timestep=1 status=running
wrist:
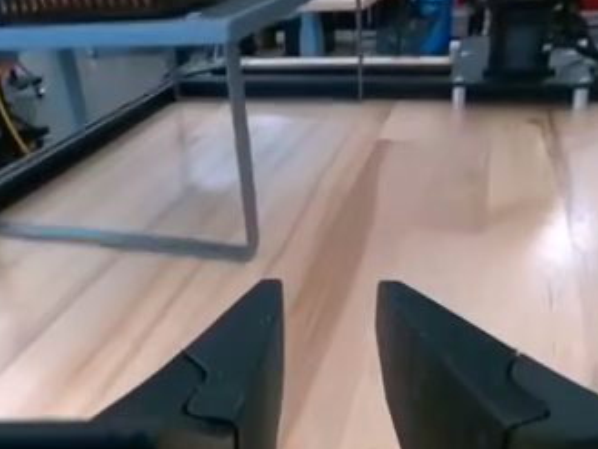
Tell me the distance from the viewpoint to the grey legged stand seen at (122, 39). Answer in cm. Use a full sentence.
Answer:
The distance from the camera to the grey legged stand seen at (122, 39) is 29.8 centimetres.
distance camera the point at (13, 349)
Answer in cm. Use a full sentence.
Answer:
The range from the camera to the point at (13, 349) is 28.6 centimetres.
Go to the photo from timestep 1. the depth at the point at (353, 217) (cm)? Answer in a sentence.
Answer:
The camera's distance to the point at (353, 217) comes out to 38.5 centimetres.
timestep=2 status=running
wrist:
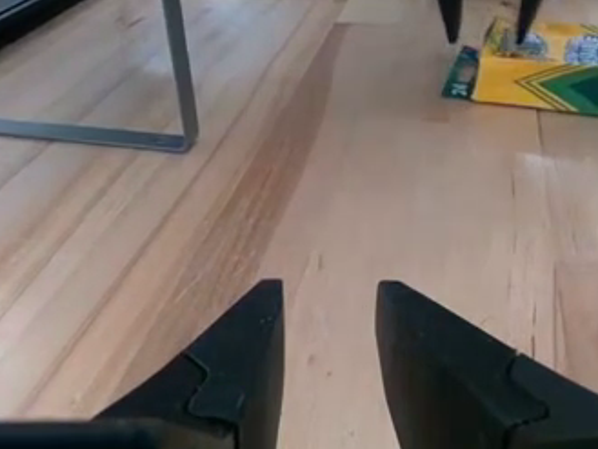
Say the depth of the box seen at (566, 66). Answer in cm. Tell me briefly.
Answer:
The depth of the box seen at (566, 66) is 31.1 centimetres.
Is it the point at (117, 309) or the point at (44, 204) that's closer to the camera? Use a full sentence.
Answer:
Between the point at (117, 309) and the point at (44, 204), the lens is nearest to the point at (117, 309).
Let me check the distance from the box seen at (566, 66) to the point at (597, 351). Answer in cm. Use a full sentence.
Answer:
In the real scene, the box seen at (566, 66) and the point at (597, 351) are separated by 17.6 centimetres, point to point.
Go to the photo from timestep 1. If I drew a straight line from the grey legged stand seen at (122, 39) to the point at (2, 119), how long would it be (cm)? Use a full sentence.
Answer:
Between the grey legged stand seen at (122, 39) and the point at (2, 119), the distance is 275.1 centimetres.
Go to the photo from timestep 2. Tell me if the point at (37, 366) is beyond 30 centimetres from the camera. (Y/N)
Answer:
N
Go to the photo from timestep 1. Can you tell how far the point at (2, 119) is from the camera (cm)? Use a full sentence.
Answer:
The range from the camera to the point at (2, 119) is 269.1 centimetres.
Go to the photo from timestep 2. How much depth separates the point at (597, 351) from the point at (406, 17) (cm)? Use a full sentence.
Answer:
Behind the point at (597, 351), at a greater camera distance, sits the point at (406, 17), by 25.9 centimetres.
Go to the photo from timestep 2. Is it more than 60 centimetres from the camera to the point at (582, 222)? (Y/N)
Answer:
N
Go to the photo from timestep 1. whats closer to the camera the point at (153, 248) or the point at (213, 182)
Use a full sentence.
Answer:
Between the point at (153, 248) and the point at (213, 182), the one closer to the camera is the point at (153, 248).
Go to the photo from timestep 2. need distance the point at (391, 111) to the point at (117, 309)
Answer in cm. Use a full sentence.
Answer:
From the point at (391, 111) to the point at (117, 309) it is 19.0 centimetres.
